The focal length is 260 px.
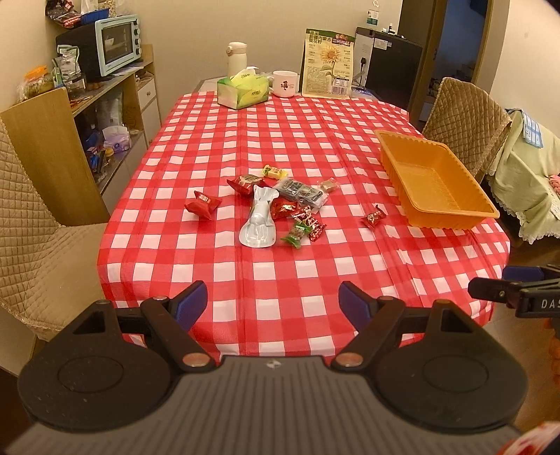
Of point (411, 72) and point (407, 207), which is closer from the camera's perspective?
point (407, 207)

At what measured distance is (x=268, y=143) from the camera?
1.912 feet

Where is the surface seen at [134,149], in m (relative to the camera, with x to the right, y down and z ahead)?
(-0.731, -0.377, 1.201)

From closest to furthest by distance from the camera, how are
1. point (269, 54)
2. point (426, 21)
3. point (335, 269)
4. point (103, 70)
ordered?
point (335, 269)
point (103, 70)
point (269, 54)
point (426, 21)

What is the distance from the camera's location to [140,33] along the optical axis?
1.114 meters

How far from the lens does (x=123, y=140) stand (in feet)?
3.539

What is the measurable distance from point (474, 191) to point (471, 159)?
0.652 meters

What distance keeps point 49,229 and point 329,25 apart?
5.668ft

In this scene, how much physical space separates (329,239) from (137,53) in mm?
1538

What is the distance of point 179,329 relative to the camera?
0.241ft

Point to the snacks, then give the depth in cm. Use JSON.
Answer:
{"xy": [276, 207], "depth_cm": 41.3}

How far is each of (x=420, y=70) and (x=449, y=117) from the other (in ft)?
6.792

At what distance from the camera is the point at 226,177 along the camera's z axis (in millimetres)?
473

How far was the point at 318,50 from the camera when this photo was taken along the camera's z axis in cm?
78.3

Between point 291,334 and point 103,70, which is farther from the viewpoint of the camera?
point 103,70

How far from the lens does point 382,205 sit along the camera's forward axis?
0.449 metres

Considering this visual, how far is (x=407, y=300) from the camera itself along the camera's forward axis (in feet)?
1.014

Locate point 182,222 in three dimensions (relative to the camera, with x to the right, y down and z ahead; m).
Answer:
(-0.142, 0.002, 0.393)
